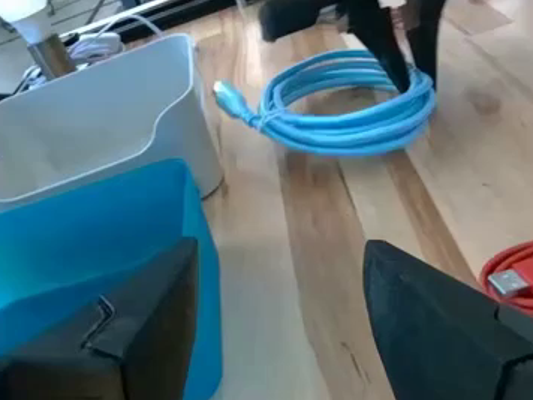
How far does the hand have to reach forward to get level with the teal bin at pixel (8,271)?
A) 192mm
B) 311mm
A)
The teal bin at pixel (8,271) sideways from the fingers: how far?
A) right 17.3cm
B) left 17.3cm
B)
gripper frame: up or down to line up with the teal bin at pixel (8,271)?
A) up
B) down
B)
